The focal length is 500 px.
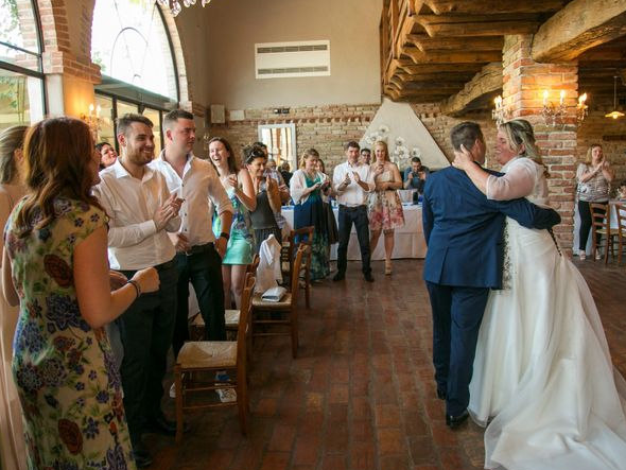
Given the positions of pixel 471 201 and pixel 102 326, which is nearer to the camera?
pixel 102 326

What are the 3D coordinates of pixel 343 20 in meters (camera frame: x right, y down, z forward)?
(0.80, -5.66, 13.21)

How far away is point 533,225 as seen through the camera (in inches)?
99.8

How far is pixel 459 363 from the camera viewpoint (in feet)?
8.87

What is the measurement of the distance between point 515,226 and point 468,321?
562 mm

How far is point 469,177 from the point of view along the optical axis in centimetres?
260

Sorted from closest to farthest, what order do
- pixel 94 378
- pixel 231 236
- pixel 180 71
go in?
pixel 94 378 → pixel 231 236 → pixel 180 71

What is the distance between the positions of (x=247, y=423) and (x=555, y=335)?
1706 millimetres

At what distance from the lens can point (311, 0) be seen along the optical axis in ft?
43.3

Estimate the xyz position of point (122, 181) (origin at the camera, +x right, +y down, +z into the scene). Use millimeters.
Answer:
(-926, -258, 2444)

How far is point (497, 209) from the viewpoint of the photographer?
2.57 meters

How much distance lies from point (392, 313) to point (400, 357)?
116 cm

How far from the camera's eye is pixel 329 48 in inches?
522

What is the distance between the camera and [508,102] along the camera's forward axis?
19.6 ft

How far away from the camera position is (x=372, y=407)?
303cm

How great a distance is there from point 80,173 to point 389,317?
3.72 meters

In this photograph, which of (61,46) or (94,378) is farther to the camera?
(61,46)

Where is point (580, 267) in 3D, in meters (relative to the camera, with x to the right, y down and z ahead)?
(3.70, 0.45, 6.95)

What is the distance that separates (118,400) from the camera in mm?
1662

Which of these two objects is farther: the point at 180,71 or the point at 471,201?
the point at 180,71

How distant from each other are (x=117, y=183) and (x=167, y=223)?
30 cm

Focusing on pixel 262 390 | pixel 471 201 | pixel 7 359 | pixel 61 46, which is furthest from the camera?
pixel 61 46

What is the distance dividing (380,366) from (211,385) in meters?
1.36
